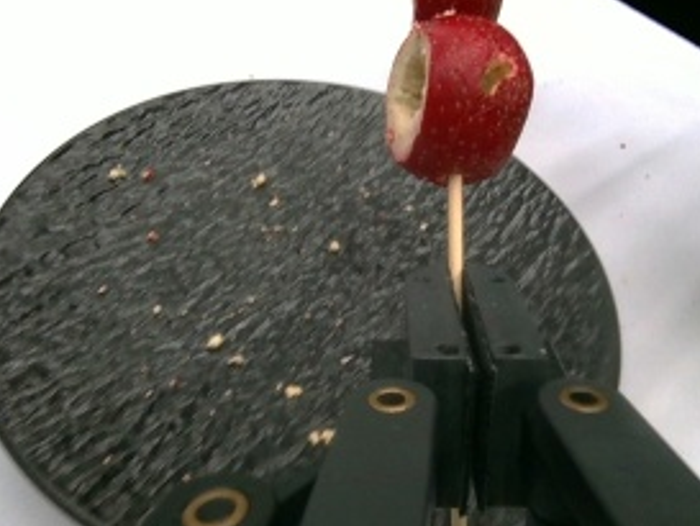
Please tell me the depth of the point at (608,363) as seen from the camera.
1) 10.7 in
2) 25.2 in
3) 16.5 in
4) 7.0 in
4
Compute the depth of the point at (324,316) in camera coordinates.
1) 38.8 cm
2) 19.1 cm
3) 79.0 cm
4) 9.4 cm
2
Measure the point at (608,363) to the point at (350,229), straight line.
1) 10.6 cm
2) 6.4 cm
1
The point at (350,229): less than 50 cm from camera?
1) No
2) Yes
2
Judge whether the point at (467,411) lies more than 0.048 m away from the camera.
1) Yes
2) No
1
